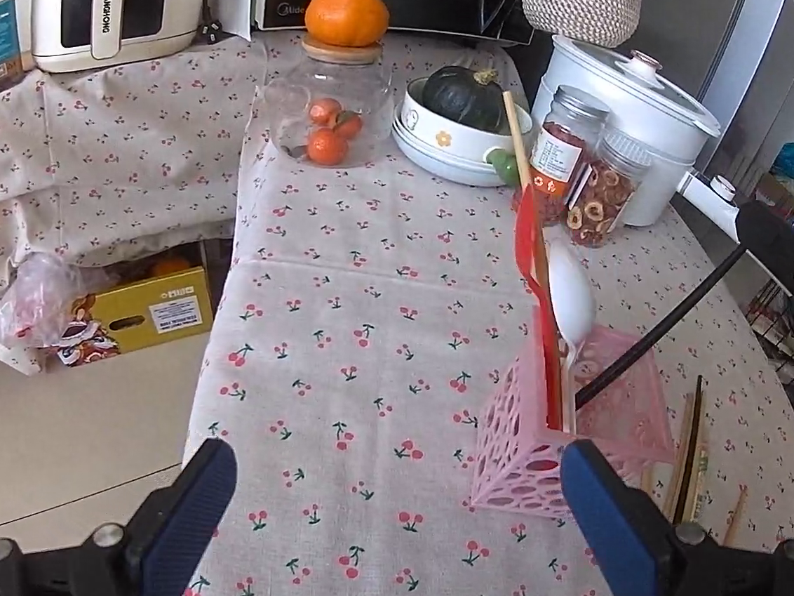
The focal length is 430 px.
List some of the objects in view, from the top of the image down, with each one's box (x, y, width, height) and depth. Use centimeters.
white electric pot: [532, 36, 190, 190], 34.4 cm
glass jar: [264, 36, 131, 132], 39.6 cm
dark green pumpkin: [422, 66, 85, 67], 40.0 cm
white bowl: [398, 77, 135, 86], 39.9 cm
glass jar: [530, 85, 80, 140], 35.0 cm
wooden chopstick: [503, 91, 60, 339], 20.1 cm
white bowl: [393, 121, 111, 66], 42.3 cm
glass jar: [567, 128, 86, 119], 35.5 cm
white plastic spoon: [547, 238, 50, 195], 18.5 cm
yellow cardboard box: [56, 267, 157, 99], 54.0 cm
pink plastic basket: [471, 312, 204, 206], 18.6 cm

